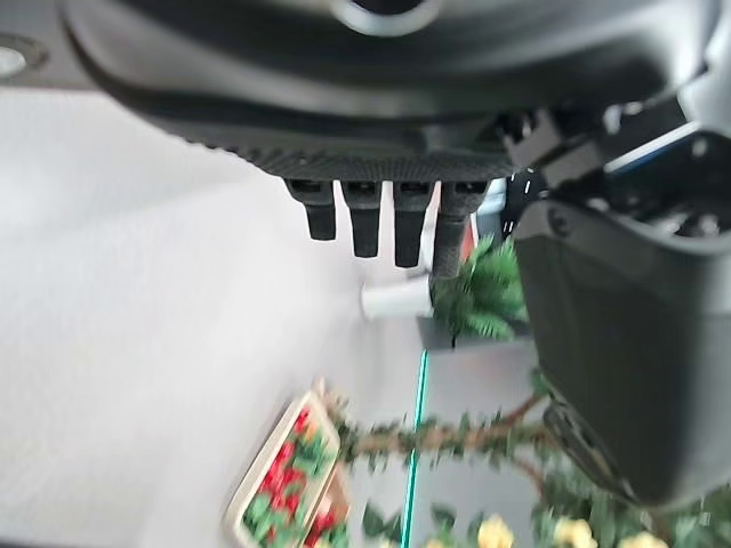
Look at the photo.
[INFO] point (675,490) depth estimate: 6.4 centimeters.
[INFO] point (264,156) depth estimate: 6.9 centimeters.
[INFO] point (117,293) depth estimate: 71.4 centimeters.
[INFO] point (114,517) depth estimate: 64.1 centimeters.
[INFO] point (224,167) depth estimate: 109.3 centimeters.
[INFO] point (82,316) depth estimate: 64.6 centimeters.
